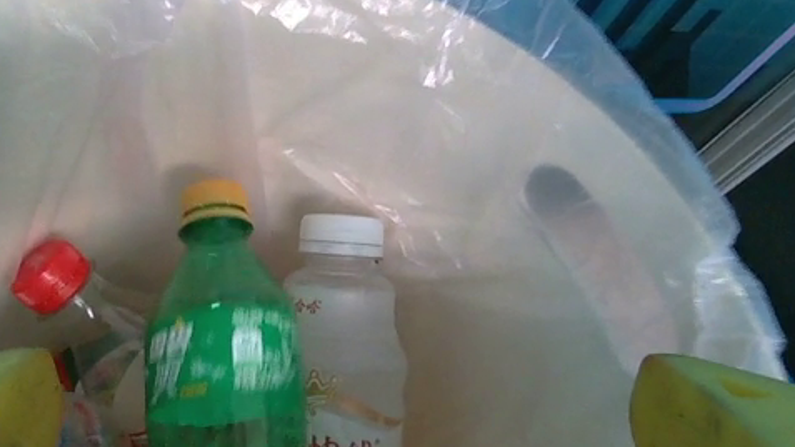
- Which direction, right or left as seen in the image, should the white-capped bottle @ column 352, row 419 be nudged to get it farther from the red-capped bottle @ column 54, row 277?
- Right
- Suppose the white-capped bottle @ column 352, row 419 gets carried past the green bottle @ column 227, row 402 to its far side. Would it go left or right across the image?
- Left
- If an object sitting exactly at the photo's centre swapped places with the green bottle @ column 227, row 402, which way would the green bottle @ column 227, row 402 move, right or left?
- Right
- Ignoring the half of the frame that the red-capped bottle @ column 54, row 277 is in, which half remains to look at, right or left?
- Right
